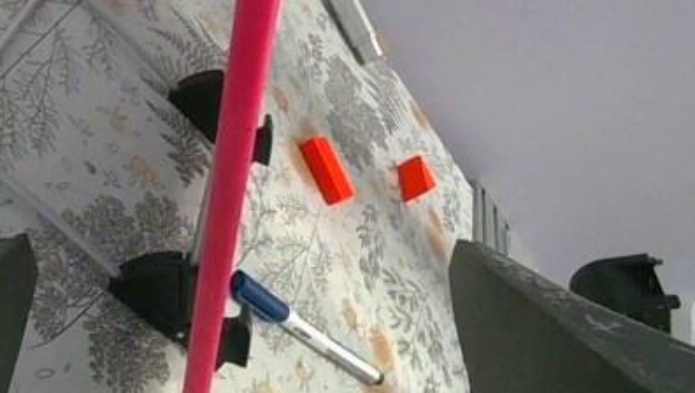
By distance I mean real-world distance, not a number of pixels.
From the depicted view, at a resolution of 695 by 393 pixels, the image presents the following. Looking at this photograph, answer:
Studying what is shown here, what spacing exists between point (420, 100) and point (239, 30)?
2.736ft

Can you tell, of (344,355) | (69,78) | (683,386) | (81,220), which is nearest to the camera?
(683,386)

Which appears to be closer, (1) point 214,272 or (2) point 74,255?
(1) point 214,272

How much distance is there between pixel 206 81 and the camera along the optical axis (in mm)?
430

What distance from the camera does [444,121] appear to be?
950 mm

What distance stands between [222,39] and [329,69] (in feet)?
0.62

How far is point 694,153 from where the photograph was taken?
0.94 meters

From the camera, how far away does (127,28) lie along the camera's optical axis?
42.2 cm

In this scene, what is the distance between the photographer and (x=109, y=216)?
0.34 metres

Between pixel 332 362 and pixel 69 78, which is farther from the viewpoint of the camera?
pixel 332 362

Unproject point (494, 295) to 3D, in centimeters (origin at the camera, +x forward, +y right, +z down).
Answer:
(13.0, 2.4, 1.6)

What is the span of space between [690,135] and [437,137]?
28.8cm

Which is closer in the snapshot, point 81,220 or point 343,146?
point 81,220

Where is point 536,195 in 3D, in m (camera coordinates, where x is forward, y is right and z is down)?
(0.993, 0.233, -0.002)

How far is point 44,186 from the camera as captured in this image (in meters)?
0.31

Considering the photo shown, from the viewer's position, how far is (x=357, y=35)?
0.79 meters

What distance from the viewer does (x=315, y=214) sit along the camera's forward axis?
53.1 centimetres

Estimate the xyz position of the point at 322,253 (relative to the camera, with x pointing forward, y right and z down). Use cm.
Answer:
(51.5, -1.9, 3.8)

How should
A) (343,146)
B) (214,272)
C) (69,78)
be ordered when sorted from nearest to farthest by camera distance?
1. (214,272)
2. (69,78)
3. (343,146)

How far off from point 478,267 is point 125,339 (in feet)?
0.71

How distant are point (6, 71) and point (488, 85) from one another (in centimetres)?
68.7

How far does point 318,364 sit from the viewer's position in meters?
0.45

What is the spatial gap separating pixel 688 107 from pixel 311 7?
1.526 feet
